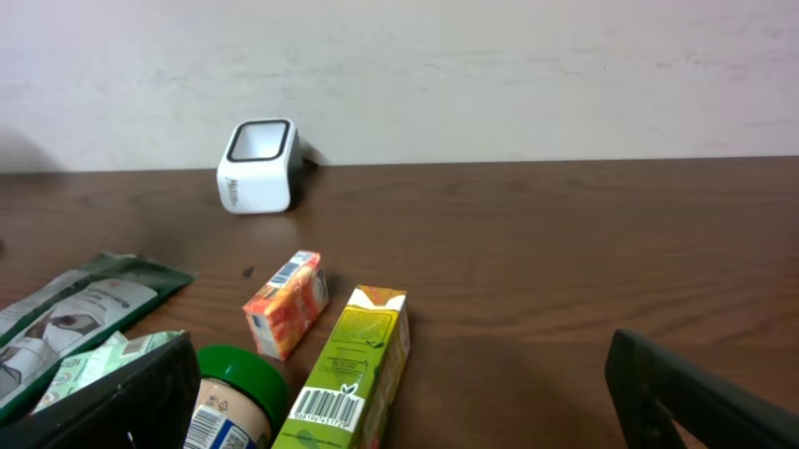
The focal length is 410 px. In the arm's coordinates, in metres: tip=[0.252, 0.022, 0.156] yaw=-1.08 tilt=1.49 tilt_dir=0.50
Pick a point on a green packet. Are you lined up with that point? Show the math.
Green packet: at (84, 367)
Where the gripper would land if it went straight down: below the picture
Offset right in the picture ≈ -0.231 m
Offset up in the picture ≈ 0.129 m
Picture right, in the arm's axes = (cos(yaw), sin(yaw)) = (cos(-1.08), sin(-1.08)) = (0.471, -0.882)
Picture up, in the arm's axes = (-sin(yaw), cos(yaw)) = (0.882, 0.471)
Move = offset right × picture right + offset up × picture up = -0.231 × (0.471, -0.882) + 0.129 × (0.882, 0.471) = (0.005, 0.265) m
Goal = tip + move = (0.252, 0.022) + (0.005, 0.265) = (0.257, 0.287) m
Length of the move = √(0.005² + 0.265²) = 0.265 m
Lined up (within 0.02 m)? 0.265 ≥ 0.02, so no
